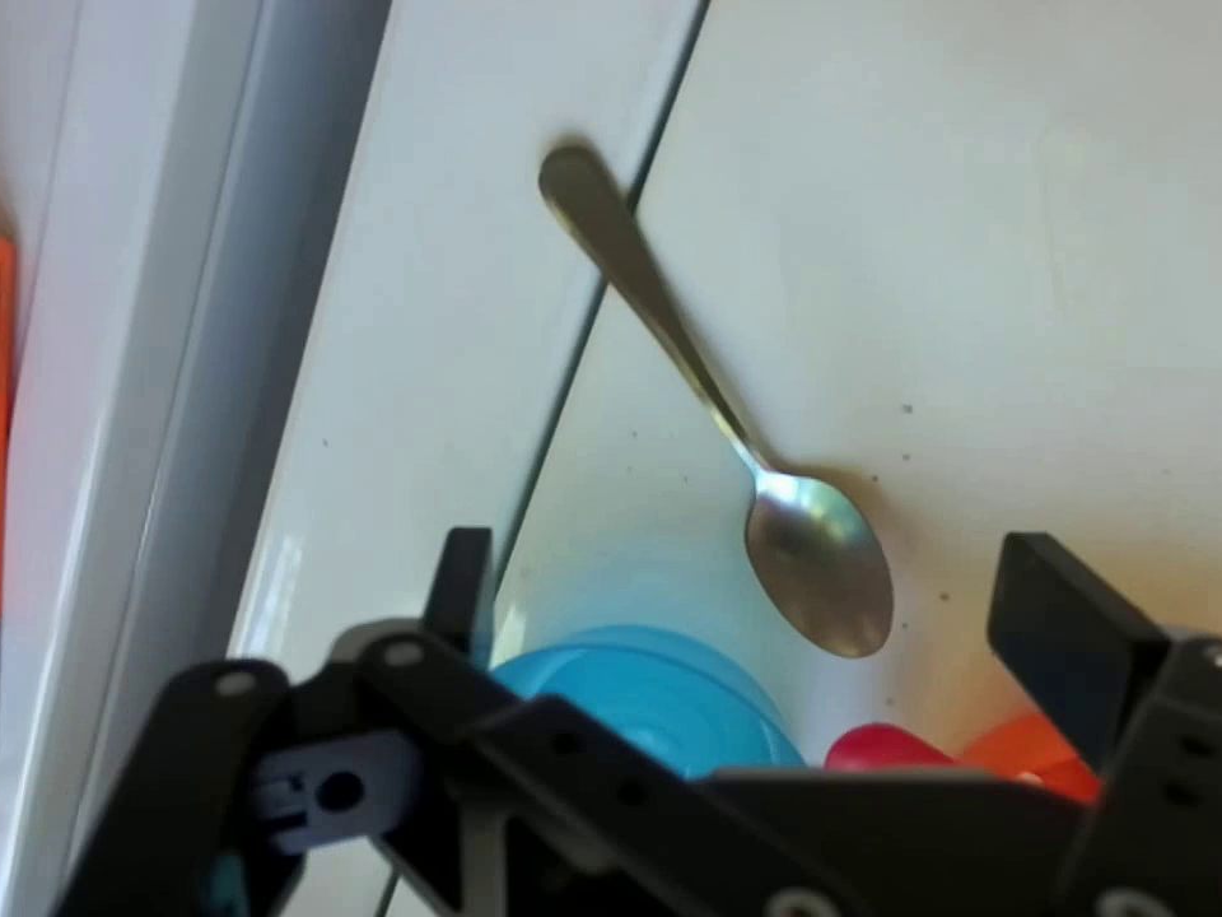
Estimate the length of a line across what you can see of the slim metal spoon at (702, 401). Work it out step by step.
Actual span ≈ 16.9 cm
Endpoints: (538, 175), (881, 647)
Span in pixels = √((881 - 538)² + (647 - 175)²) = 583 px
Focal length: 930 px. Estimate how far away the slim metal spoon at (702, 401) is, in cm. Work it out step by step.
Depth = focal length × actual span / span in pixels = 930 × 16.9 / 583 = 27.0 cm
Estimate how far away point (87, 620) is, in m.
0.35
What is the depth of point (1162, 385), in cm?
23.8
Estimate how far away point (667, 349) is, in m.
0.27
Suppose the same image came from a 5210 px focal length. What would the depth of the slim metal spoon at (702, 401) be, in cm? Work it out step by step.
Depth = focal length × actual span / span in pixels = 5210 × 16.9 / 583 = 151.0 cm
